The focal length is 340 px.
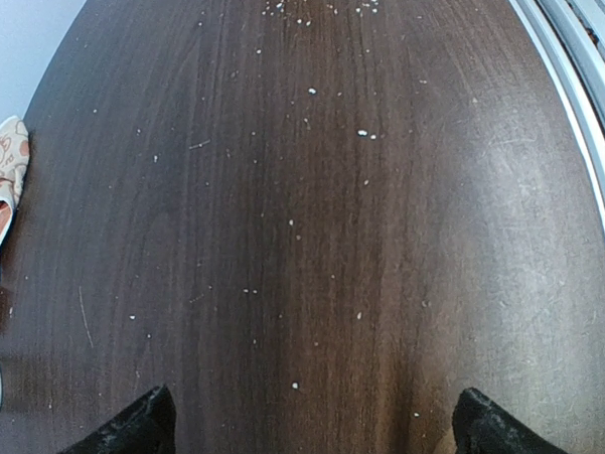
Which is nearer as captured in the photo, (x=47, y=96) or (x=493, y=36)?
(x=493, y=36)

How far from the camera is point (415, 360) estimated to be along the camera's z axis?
0.142 m

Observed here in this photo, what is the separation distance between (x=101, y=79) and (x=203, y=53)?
0.179 m

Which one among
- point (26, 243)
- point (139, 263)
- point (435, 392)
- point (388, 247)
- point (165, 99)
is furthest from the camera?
point (26, 243)

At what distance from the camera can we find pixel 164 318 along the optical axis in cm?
19.9

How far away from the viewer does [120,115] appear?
0.291 meters

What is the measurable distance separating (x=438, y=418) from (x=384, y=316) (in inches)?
2.21

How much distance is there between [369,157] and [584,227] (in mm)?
122

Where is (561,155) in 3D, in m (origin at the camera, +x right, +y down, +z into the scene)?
(0.138, -0.039, 0.142)

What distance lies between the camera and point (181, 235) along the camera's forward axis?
0.698 feet

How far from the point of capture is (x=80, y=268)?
24.7 centimetres

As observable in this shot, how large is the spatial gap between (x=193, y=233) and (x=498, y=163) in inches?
7.24

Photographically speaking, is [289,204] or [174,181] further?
[174,181]

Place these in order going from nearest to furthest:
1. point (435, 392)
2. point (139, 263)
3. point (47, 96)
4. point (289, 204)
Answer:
point (435, 392), point (289, 204), point (139, 263), point (47, 96)

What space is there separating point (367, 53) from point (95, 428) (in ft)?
1.111

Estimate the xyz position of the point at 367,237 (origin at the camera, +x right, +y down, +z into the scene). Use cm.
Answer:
(3.3, 0.5, 16.9)

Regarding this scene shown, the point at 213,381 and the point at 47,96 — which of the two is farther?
the point at 47,96

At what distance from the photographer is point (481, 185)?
0.508ft

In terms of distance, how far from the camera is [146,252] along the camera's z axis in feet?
0.723

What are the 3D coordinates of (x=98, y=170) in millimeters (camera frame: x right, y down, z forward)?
(-192, -54, 277)

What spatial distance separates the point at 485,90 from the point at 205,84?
0.208 m

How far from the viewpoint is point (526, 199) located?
0.144 metres

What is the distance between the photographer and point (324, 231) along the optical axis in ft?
0.584
